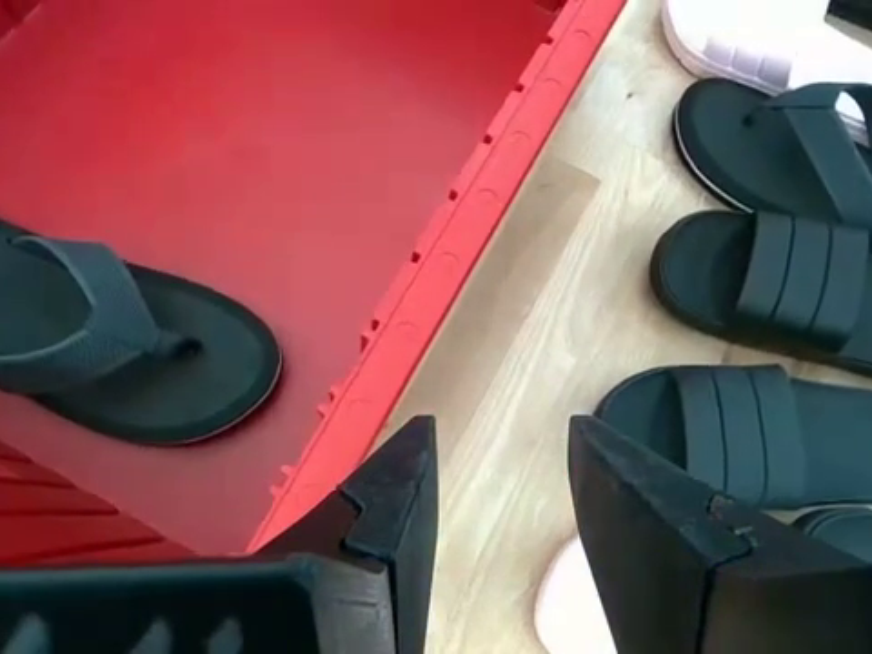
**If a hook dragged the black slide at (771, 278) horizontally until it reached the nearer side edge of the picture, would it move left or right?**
right

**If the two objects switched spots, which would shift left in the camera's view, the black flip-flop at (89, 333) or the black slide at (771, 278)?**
the black slide

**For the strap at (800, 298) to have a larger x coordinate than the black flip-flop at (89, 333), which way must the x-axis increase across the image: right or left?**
right

